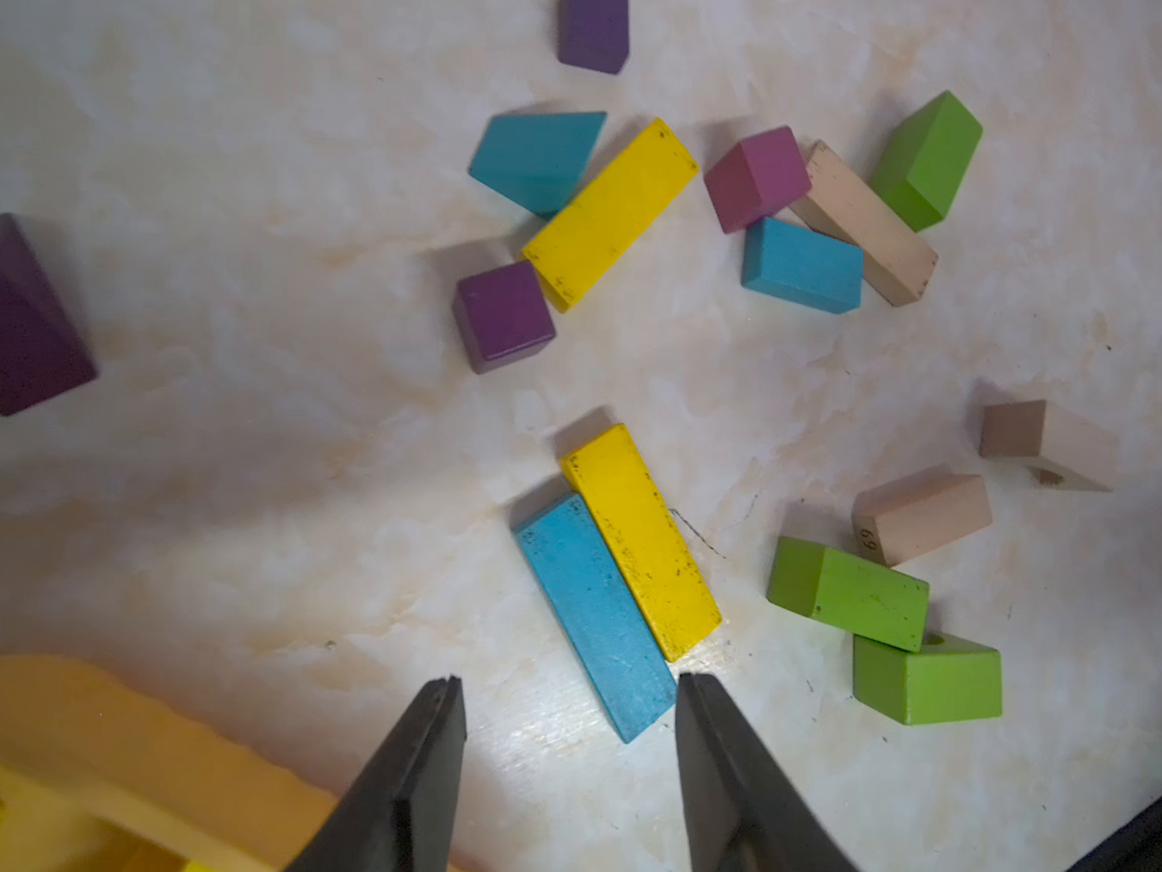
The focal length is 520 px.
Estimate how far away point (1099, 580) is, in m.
0.31
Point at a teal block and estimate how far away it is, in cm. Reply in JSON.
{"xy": [531, 159], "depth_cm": 20.6}
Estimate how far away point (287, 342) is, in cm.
19.2
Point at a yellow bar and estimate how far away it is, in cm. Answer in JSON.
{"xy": [608, 475], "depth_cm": 21.1}
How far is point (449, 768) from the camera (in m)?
0.09
